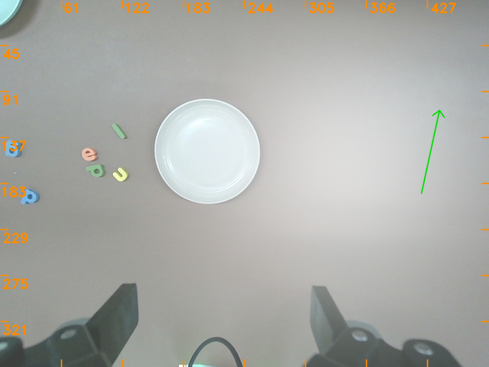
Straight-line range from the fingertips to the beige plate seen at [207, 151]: 43.8 centimeters.
